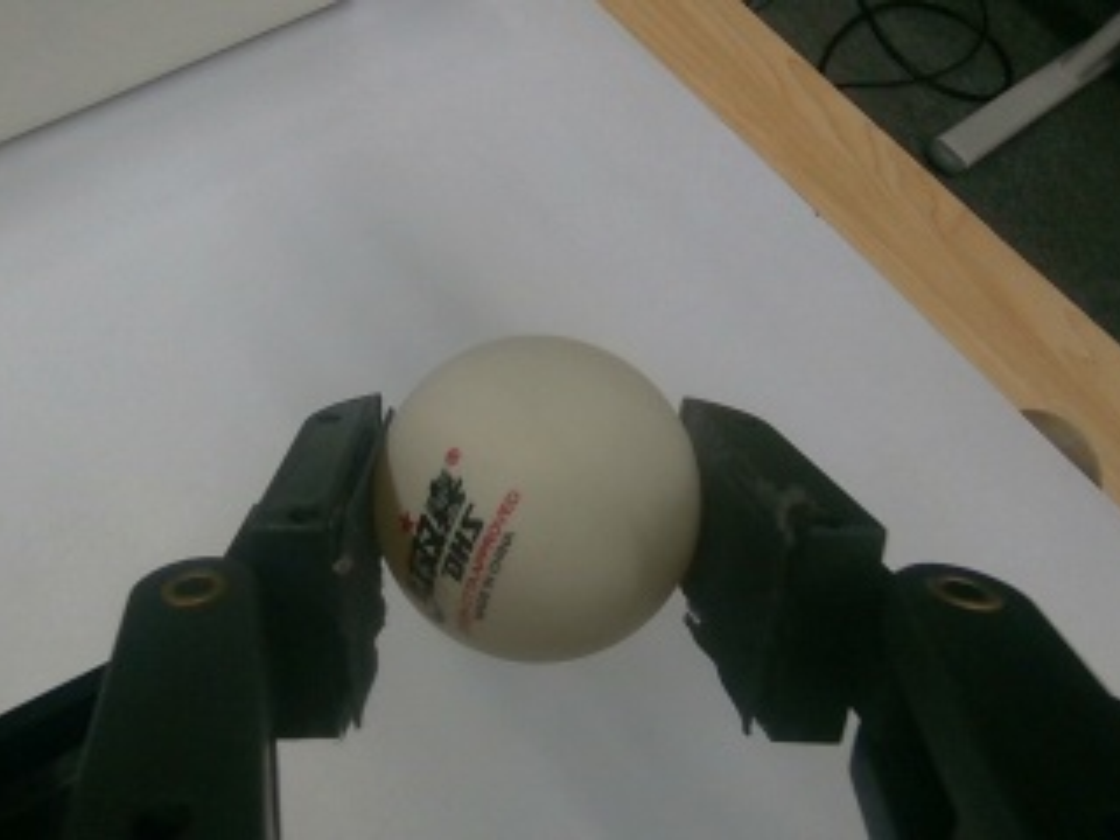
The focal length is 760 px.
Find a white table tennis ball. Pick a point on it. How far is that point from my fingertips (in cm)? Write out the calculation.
Where the fingertips would meet: pixel (513, 463), depth ≈ 11.2 cm
White table tennis ball: pixel (540, 484), depth ≈ 8.1 cm
Ahead = object depth − fingertip depth = 8.1 − 11.2 = -3.1 cm
Right of the fingertips ≈ 0.0 cm
Down from the fingertips ≈ 0.0 cm
Total distance = √(ahead² + right² + down²) = √((-3.1)² + 0.0² + 0.0²) = 3.1 cm
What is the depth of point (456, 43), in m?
0.366
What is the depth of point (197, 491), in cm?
27.1
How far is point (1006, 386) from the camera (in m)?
0.361
